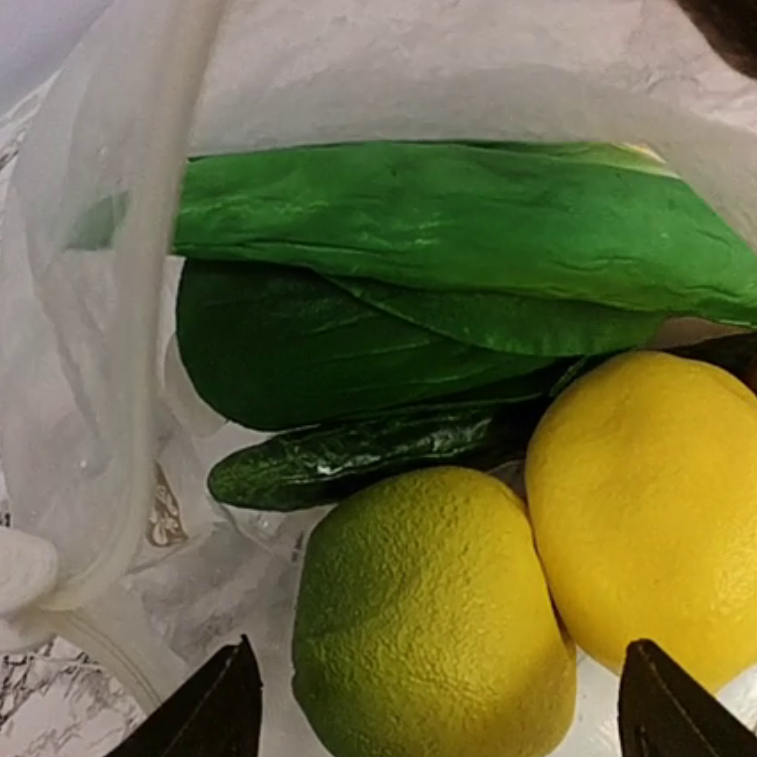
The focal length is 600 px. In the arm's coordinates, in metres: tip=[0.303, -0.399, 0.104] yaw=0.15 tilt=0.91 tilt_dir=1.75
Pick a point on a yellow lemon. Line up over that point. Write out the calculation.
Yellow lemon: pixel (662, 483)
Where the gripper would land: (438, 676)
Offset right in the image ≈ 0.045 m
Offset up in the image ≈ 0.036 m
Image right, in the arm's axes = (cos(yaw), sin(yaw)) = (cos(0.15), sin(0.15)) = (0.989, 0.149)
Image up, in the arm's axes = (-sin(yaw), cos(yaw)) = (-0.149, 0.989)
Move = offset right × image right + offset up × image up = 0.045 × (0.989, 0.149) + 0.036 × (-0.149, 0.989) = (0.039, 0.042) m
Target = tip + move = (0.303, -0.399) + (0.039, 0.042) = (0.342, -0.357) m
Length of the move = √(0.039² + 0.042²) = 0.057 m
Lined up already (within 0.02 m)? 0.057 ≥ 0.02, so no
